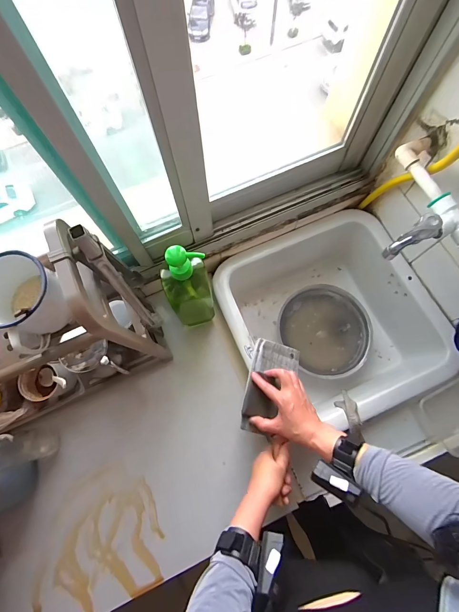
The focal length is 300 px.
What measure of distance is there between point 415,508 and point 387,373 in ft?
1.656

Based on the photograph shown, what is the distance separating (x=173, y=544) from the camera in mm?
586

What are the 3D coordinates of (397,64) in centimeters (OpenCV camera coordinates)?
(27.0, -38.8, 48.5)

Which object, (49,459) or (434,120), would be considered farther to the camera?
(49,459)

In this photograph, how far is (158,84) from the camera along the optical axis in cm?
32.2

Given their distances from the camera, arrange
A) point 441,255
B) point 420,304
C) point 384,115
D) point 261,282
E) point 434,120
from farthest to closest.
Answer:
point 261,282
point 420,304
point 441,255
point 384,115
point 434,120

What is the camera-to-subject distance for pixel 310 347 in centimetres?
81.3

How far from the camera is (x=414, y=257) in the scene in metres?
0.719

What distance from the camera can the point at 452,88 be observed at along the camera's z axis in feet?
1.539

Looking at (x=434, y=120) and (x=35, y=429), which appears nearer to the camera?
(x=434, y=120)

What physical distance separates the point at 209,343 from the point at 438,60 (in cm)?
63.0

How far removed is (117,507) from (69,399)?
237 mm

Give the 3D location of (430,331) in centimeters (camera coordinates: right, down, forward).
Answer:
(47.9, 6.1, 71.9)

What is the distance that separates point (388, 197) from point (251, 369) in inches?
20.23

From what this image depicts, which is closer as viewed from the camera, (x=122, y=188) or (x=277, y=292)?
(x=122, y=188)

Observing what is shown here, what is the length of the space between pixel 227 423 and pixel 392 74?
713 mm

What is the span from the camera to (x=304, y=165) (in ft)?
2.163

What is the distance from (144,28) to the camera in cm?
27.2

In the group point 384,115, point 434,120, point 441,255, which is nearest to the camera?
point 434,120

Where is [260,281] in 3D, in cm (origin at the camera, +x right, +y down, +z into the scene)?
(8.8, -6.9, 86.5)

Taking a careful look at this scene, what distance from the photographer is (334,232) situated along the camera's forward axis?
2.631 ft

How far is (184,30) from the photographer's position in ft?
0.936

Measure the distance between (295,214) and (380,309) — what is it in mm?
373
